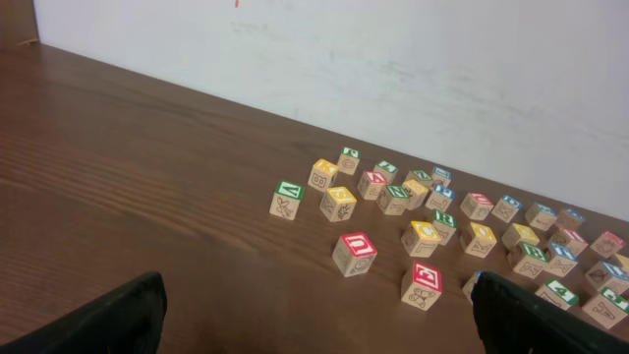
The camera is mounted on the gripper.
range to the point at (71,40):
0.592 m.
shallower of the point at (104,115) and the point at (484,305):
The point at (484,305).
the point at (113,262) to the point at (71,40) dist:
0.544 m.
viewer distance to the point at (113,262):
0.268 m.
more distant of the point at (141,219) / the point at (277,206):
The point at (277,206).
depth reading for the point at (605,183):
0.622 m.
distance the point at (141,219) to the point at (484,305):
0.317 m.
